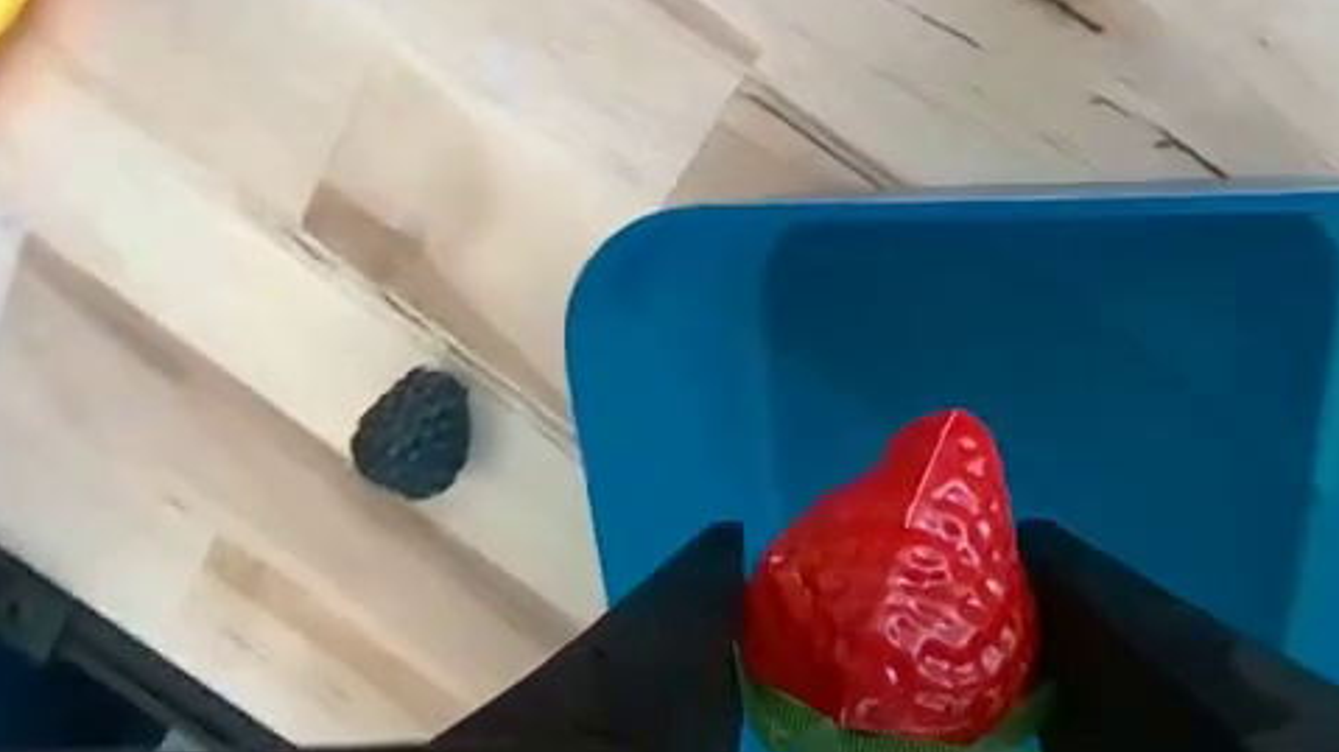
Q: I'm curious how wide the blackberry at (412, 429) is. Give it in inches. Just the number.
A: 1.1
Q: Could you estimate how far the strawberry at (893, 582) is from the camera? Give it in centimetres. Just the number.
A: 8.6
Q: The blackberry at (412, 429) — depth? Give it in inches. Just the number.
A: 7.3
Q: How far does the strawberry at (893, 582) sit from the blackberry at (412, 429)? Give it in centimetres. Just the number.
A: 13.5
